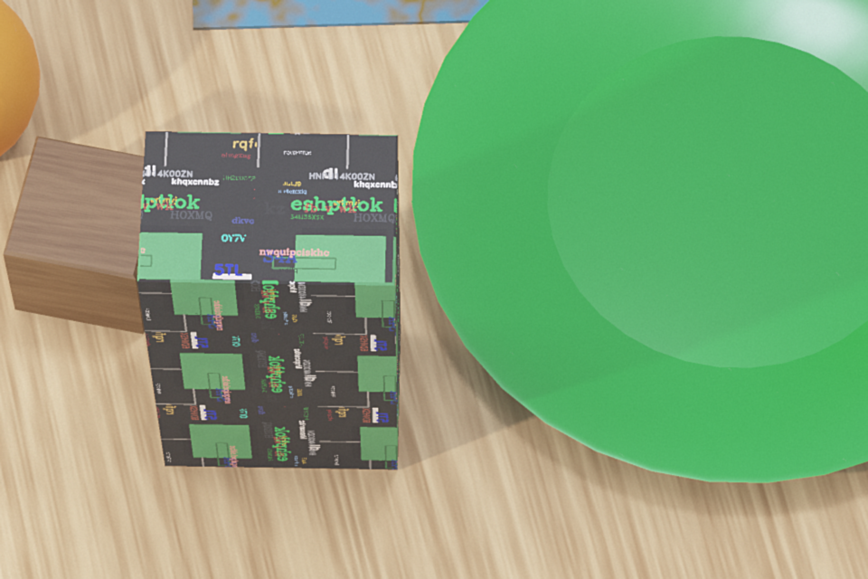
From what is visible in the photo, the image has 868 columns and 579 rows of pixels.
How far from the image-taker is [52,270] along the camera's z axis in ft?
5.331

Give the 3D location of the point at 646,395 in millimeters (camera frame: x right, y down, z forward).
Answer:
(85, 43, 1638)

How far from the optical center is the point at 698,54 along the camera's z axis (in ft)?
5.621

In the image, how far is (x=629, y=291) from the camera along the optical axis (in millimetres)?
1665

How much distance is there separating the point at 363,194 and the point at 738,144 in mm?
251

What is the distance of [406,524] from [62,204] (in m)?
0.188

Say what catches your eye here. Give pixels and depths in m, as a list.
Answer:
- box [272,298]: 1.494 m

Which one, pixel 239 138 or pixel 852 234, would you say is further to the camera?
pixel 852 234

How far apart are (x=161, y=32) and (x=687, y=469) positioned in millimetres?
302

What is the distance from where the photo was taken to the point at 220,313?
1506 millimetres

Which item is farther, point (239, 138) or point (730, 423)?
point (730, 423)

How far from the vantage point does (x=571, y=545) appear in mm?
1624

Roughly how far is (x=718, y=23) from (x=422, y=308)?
0.591 ft

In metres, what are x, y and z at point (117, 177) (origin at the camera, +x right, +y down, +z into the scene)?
(-0.127, -0.045, 1.634)

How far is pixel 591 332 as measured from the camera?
1.654 meters

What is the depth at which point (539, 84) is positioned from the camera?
1701 millimetres

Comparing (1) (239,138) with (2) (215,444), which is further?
(2) (215,444)

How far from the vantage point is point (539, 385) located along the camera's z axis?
5.363 ft
